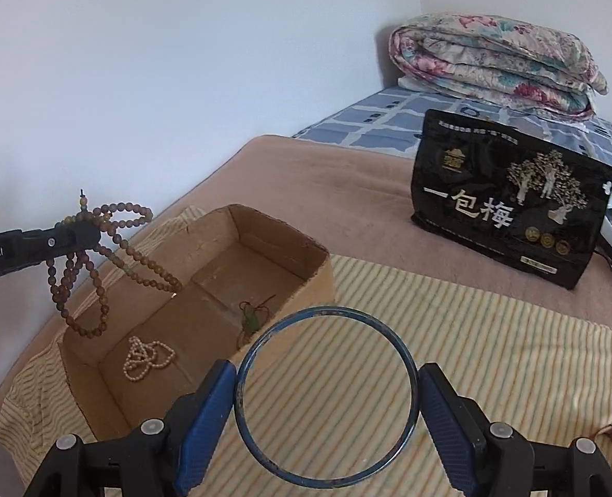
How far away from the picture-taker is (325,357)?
0.896 ft

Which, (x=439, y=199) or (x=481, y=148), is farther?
(x=439, y=199)

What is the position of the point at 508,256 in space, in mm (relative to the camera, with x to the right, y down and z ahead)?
(233, 4, 316)

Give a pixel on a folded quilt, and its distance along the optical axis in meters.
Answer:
(497,61), 0.751 meters

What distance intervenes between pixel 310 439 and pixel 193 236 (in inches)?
10.06

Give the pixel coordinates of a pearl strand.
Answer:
[147,359]

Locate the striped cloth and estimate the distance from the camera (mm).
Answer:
[528, 361], 226 mm

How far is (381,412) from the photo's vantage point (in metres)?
0.224

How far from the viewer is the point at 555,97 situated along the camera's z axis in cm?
69.2

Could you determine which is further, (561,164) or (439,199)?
(439,199)

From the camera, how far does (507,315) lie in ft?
0.875

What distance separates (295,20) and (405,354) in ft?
2.575

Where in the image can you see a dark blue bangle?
[264,460]

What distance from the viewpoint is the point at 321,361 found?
27.1 cm

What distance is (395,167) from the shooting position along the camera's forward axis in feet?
1.681

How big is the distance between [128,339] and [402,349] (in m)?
0.318

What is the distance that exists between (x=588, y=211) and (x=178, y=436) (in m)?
0.379

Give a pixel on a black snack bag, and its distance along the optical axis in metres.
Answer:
(507,206), 0.305 metres

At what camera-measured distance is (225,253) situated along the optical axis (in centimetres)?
38.9

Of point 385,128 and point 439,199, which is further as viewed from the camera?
point 385,128

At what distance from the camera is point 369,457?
198mm

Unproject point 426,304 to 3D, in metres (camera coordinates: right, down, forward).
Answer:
(0.120, 0.054, 0.298)
